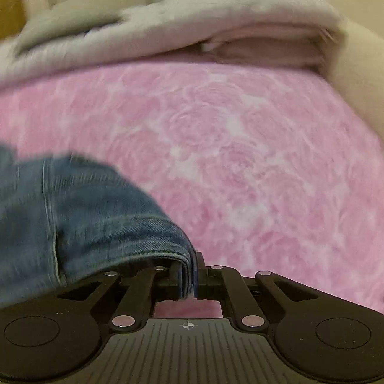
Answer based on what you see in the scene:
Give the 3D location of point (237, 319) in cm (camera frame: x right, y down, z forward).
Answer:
(1.3, 3.6, 5.5)

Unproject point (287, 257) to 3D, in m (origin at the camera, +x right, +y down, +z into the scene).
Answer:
(0.135, 0.090, 0.282)

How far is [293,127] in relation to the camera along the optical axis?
1.497 ft

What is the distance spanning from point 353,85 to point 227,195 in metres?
0.54

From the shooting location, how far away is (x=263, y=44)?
589mm

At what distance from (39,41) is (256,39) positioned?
28.95 inches

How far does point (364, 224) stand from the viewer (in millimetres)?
314

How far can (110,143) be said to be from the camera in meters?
0.40

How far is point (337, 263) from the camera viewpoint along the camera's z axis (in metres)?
0.28

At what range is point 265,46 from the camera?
0.59 m

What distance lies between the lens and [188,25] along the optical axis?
0.50 meters

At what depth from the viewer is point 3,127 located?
0.43 meters

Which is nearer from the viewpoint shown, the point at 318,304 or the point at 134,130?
the point at 318,304

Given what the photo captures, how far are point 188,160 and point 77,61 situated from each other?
533 mm

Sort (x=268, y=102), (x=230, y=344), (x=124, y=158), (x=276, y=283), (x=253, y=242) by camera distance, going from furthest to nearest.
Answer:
(x=268, y=102) → (x=124, y=158) → (x=253, y=242) → (x=276, y=283) → (x=230, y=344)

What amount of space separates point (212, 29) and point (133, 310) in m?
0.69

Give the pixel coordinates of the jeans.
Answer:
(76, 213)

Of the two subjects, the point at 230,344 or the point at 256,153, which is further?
the point at 256,153
